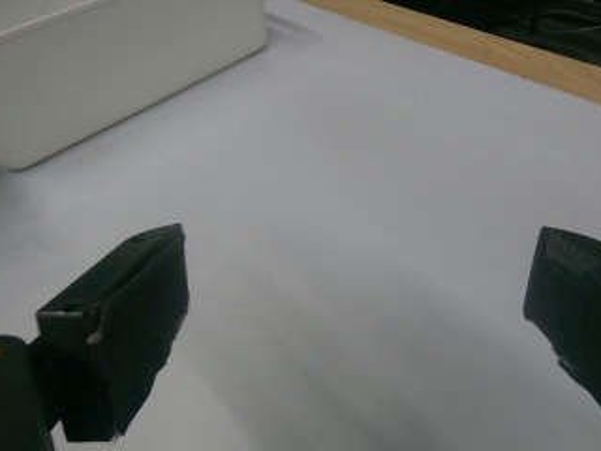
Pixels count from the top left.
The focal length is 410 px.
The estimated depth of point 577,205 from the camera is 24.8 cm.
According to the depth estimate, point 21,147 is 30.4 cm from the camera.
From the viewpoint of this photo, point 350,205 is 26.6 cm away.
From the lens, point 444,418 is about 17.9 cm away.
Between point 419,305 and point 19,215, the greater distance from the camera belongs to point 19,215.
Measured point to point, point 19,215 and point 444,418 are 29.6 cm apart.
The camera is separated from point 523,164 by 27.6 cm.
